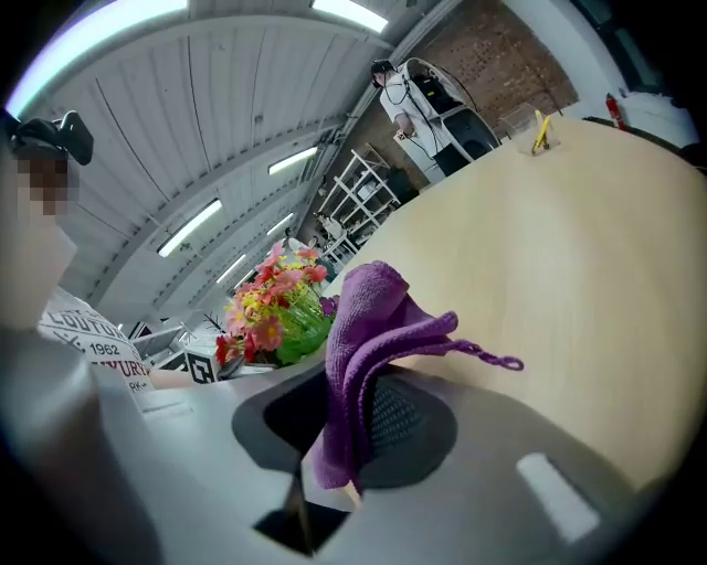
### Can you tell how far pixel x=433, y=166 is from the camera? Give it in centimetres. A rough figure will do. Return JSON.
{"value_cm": 255}

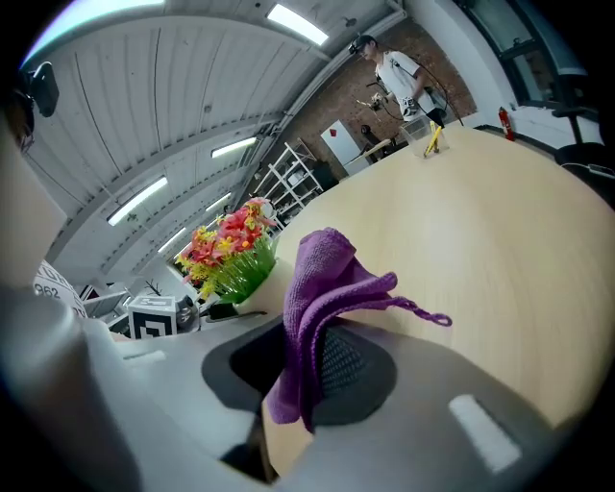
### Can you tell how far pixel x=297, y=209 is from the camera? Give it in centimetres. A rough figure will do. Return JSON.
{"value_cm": 554}

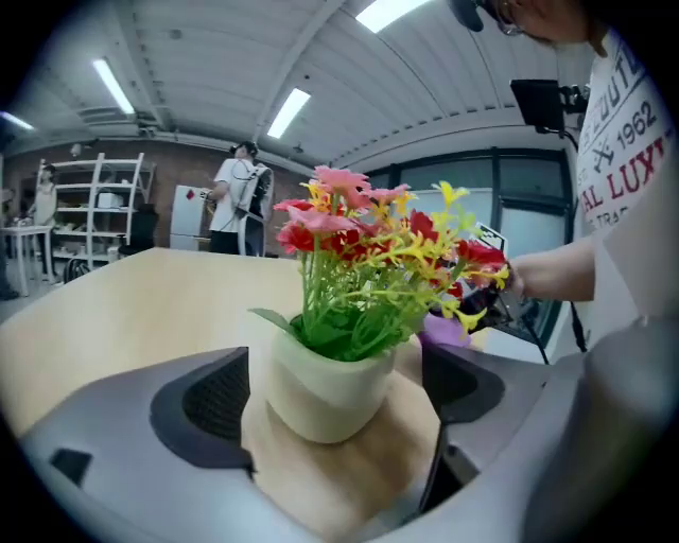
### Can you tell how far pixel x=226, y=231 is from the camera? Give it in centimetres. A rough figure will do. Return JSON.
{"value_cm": 109}

